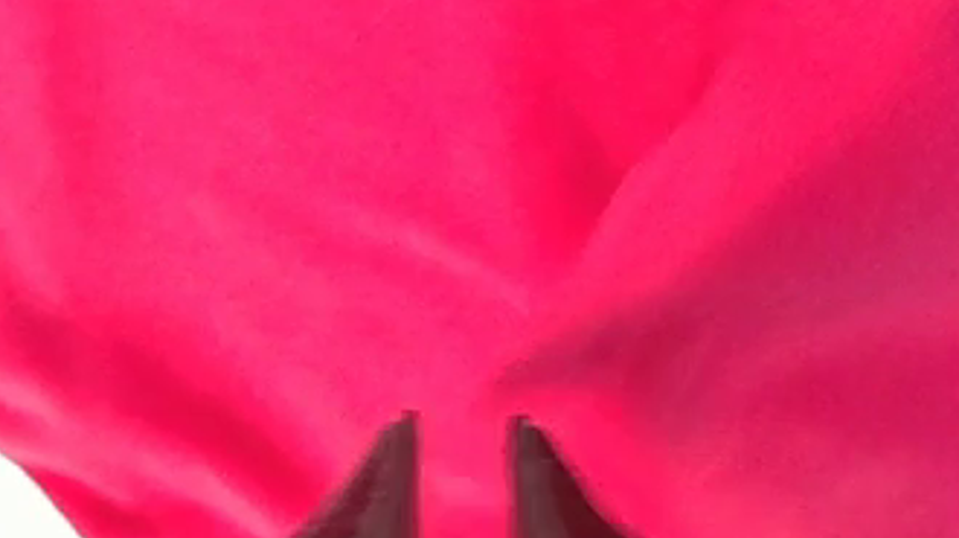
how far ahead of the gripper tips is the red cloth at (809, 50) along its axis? Approximately 51 millimetres.
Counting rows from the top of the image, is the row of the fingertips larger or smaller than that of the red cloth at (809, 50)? The row number is larger for the fingertips.
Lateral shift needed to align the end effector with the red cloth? Roughly 50 millimetres to the right.
